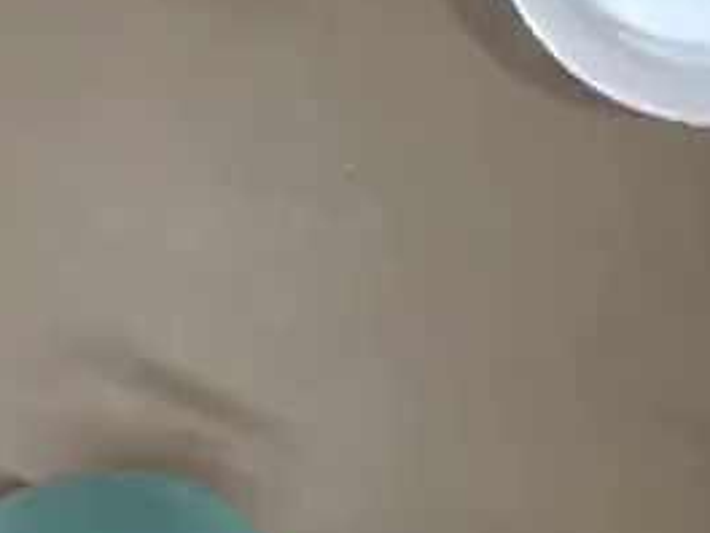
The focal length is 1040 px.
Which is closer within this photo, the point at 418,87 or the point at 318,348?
the point at 418,87

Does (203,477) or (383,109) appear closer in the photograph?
(383,109)

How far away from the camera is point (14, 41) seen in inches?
12.88

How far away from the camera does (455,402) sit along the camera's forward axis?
438mm

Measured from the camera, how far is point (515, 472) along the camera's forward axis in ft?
1.528

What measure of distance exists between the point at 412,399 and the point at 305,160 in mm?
122

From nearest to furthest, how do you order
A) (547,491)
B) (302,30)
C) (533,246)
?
(302,30), (533,246), (547,491)

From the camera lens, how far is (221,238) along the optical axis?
37.9 centimetres

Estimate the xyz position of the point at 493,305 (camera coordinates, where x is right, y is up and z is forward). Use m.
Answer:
(0.051, -0.016, 0.409)

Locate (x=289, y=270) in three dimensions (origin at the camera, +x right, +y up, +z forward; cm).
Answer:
(-2.5, -0.2, 39.0)

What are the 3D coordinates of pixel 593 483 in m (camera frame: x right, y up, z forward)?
(0.102, -0.096, 0.473)

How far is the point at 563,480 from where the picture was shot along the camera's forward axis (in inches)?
18.58

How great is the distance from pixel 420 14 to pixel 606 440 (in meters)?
0.211

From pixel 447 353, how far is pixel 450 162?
87mm

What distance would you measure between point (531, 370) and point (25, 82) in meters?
0.225

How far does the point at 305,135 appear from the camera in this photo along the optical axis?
1.177 feet

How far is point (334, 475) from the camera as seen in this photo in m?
0.458

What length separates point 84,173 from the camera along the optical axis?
358mm

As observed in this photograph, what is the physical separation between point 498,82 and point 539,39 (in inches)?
1.24

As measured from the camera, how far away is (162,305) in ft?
1.293

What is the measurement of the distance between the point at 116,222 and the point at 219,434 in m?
0.114

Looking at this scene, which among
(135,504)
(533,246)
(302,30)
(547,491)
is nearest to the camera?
(135,504)

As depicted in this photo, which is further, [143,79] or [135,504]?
[143,79]
